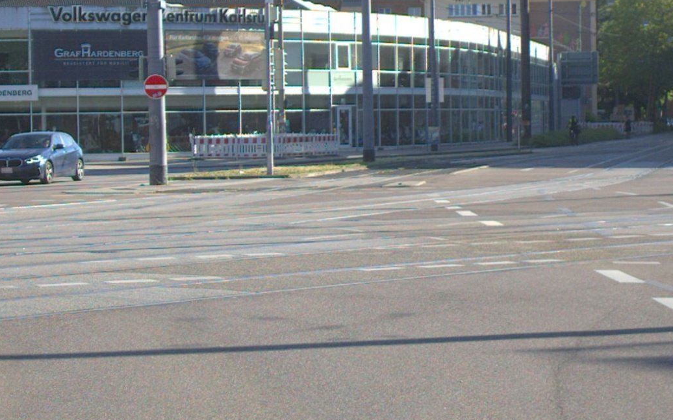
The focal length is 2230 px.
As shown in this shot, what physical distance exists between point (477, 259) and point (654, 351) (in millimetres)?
8484

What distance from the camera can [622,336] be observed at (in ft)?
55.1

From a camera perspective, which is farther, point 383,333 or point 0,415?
point 383,333

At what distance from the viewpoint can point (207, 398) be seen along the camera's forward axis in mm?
12931

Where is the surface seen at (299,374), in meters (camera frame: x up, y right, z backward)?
(-1.05, -0.24, -14.25)

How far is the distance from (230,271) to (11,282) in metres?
2.50

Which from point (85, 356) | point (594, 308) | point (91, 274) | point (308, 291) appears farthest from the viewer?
point (91, 274)

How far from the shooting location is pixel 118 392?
517 inches

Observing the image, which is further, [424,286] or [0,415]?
[424,286]

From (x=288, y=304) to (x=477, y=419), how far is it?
7.08 metres

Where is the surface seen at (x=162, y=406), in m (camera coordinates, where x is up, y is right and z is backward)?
(-1.09, -0.98, -12.52)

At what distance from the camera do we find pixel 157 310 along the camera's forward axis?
1841 cm

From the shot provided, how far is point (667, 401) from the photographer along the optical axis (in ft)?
43.2

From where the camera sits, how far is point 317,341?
16.2m

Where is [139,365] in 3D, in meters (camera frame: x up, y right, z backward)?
(-1.02, -1.30, -14.64)

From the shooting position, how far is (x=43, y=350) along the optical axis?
49.9 feet

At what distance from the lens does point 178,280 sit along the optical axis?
71.5ft

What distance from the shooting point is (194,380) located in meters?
13.8

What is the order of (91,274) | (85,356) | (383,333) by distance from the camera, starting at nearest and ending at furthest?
(85,356), (383,333), (91,274)

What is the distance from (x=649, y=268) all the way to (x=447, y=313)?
5.25m

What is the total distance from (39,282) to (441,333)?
613cm

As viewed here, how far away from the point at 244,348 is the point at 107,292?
4.71 metres
